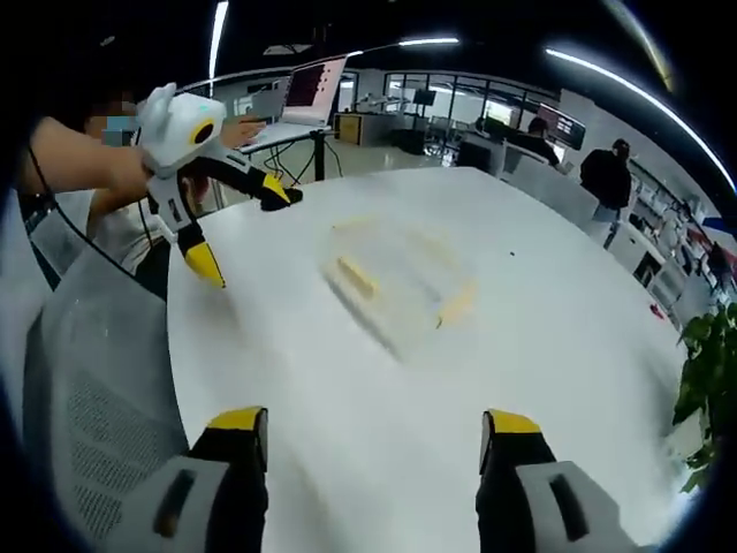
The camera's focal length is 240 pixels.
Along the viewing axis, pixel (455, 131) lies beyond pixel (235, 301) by 3.61 m.
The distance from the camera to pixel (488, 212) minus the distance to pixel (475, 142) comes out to -2.59 m.
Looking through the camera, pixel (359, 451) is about 0.18 m away.
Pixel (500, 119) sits 3.58 m from the camera.
